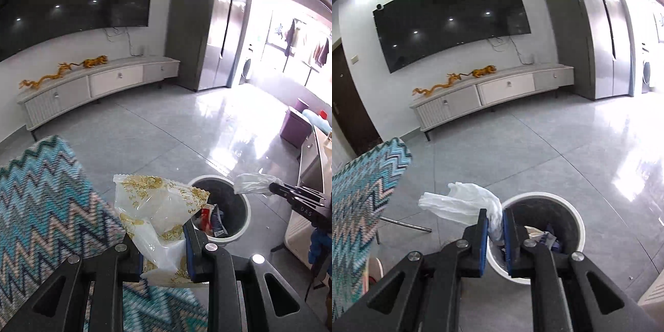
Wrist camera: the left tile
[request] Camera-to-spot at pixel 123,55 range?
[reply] 54.6 inches
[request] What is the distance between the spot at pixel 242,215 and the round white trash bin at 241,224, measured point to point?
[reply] 1.7 inches
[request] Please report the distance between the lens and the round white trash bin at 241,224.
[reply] 17.4 inches
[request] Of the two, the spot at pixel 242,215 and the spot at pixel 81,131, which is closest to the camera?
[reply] The spot at pixel 242,215
